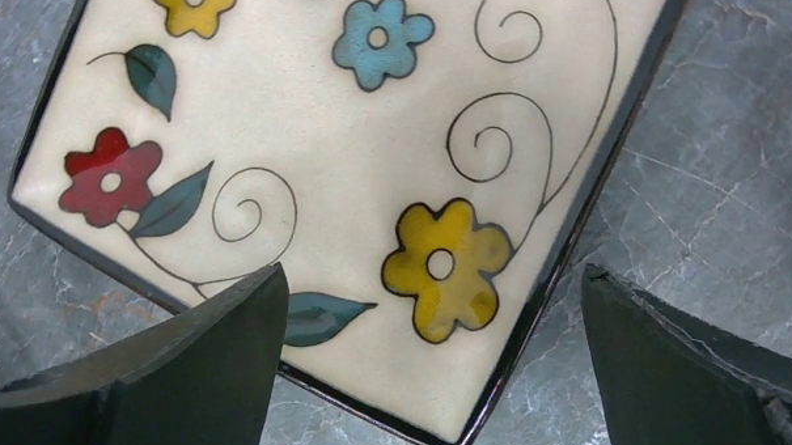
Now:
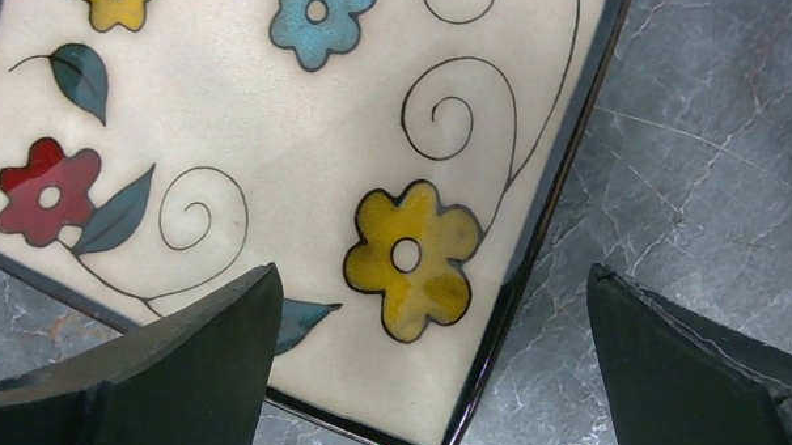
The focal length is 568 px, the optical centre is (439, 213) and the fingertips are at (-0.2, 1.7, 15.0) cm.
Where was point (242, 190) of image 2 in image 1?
[293, 192]
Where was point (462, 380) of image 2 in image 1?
[485, 380]
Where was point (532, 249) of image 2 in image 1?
[557, 268]
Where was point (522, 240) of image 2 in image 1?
[549, 259]
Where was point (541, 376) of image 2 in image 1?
[552, 384]
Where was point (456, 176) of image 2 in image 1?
[493, 197]
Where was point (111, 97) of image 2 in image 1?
[178, 96]
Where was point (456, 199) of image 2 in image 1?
[491, 218]
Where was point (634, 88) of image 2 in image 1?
[655, 134]
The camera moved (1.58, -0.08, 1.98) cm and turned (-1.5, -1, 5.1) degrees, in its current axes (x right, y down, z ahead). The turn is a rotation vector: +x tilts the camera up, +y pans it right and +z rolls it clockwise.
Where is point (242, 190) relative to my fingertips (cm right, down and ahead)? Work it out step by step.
Match in image 1: (293, 192)
Lens distortion: small
Corrected for the turn = (293, 192) rotated by (1.5, 1, -5.1) degrees = (301, 190)
Shift in x = 301 - 242 = 59 px
Pixels from centre = 301 - 439 = -138 px
Depth = (focal length · move right - pixels from centre · move ahead) / shift = (568 · 1.58 - (-138) · 1.98) / 59 = (897.44 - (-273.24)) / 59 = 1170.68 / 59 = 19.8 cm
Right of the camera = (x - centre x) · depth / focal length = (242 - 439) · 19.8 / 568 = -6.9 cm
Down from the camera = (y - centre y) · depth / focal length = (190 - 213) · 19.8 / 568 = -0.8 cm
Offset = (right, down, depth) - fingertips = (-6.9, -0.8, 19.8) - (-0.2, 1.7, 15.0) = (-6.7, -2.5, 4.8) cm
Would the fingertips close on that exact spot? no
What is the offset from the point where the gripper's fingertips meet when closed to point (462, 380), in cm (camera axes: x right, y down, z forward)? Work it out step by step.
Match in image 1: (485, 380)
Lens distortion: small
Corrected for the turn = (485, 380) rotated by (1.5, 1, -5.1) degrees = (509, 359)
Shift in x = 509 - 462 = 47 px
Pixels from centre = 509 - 439 = 70 px
Depth = (focal length · move right - pixels from centre · move ahead) / shift = (568 · 1.58 - 70 · 1.98) / 47 = (897.44 - 138.6) / 47 = 758.84 / 47 = 16.1 cm
Right of the camera = (x - centre x) · depth / focal length = (462 - 439) · 16.1 / 568 = 0.7 cm
Down from the camera = (y - centre y) · depth / focal length = (380 - 213) · 16.1 / 568 = 4.7 cm
Offset = (right, down, depth) - fingertips = (0.7, 4.7, 16.1) - (-0.2, 1.7, 15.0) = (0.9, 3.0, 1.1) cm
Would the fingertips close on that exact spot? no
